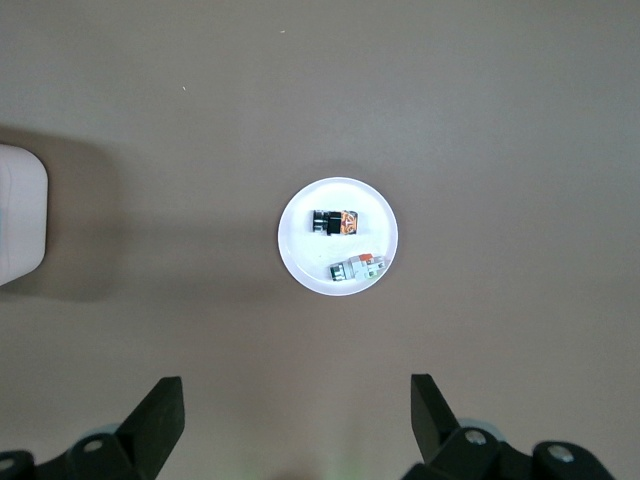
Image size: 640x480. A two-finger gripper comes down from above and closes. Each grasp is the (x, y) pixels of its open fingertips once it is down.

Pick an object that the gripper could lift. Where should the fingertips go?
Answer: [[335, 204], [335, 241]]

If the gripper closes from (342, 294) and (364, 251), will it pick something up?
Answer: No

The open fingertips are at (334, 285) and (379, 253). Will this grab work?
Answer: No

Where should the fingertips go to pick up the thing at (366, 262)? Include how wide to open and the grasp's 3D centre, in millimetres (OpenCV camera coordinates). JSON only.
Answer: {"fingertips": [[275, 255], [298, 248]], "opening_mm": 37, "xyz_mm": [-56, 17, 613]}

